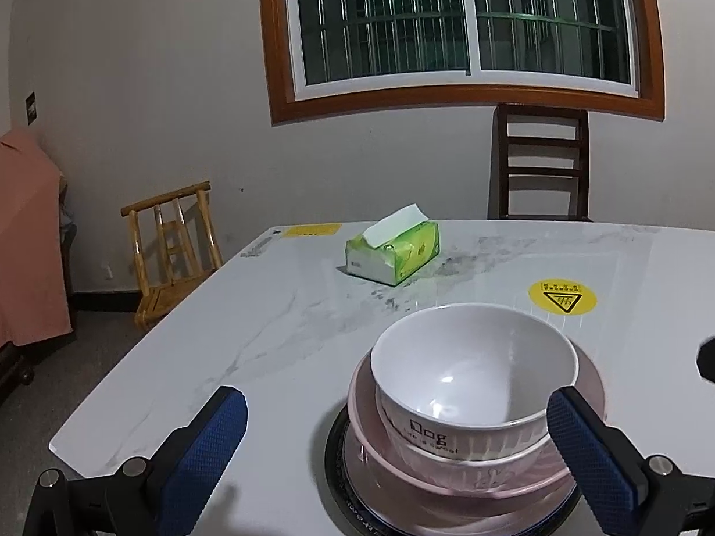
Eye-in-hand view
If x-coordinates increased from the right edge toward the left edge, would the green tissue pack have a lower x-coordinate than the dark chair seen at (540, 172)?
no
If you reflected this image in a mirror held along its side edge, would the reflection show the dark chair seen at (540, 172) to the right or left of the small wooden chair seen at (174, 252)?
left
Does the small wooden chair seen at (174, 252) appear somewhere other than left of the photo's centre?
no
